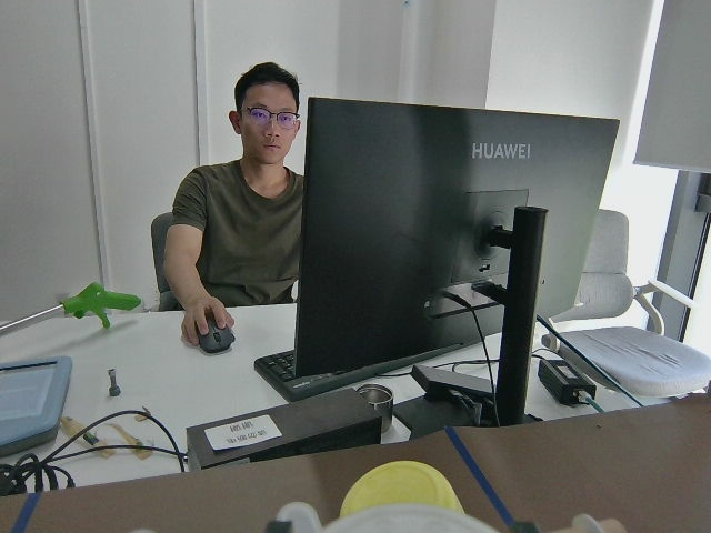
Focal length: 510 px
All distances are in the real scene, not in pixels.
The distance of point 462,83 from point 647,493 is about 168 cm.
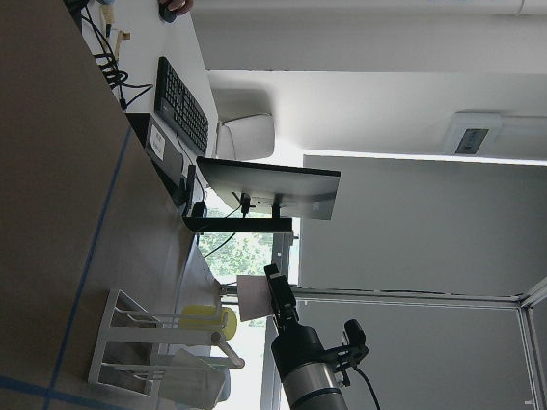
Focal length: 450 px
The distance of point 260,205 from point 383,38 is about 147 cm.
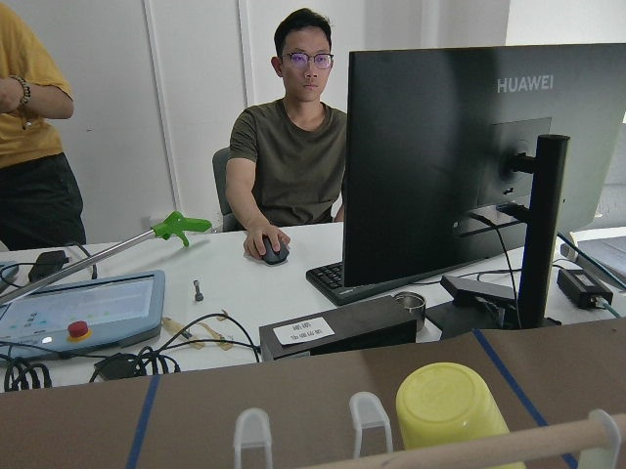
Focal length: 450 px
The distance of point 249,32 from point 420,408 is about 219 cm.
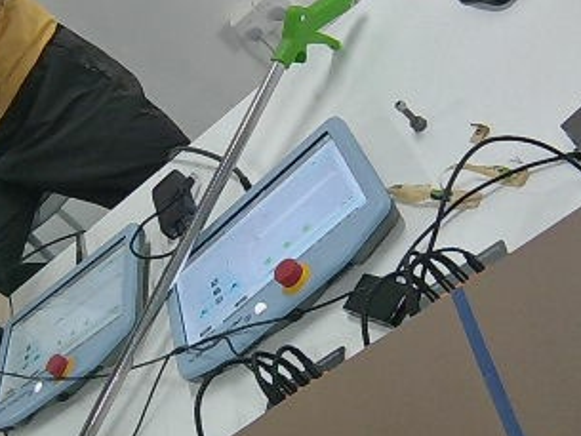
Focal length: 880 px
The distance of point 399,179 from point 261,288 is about 18 cm.
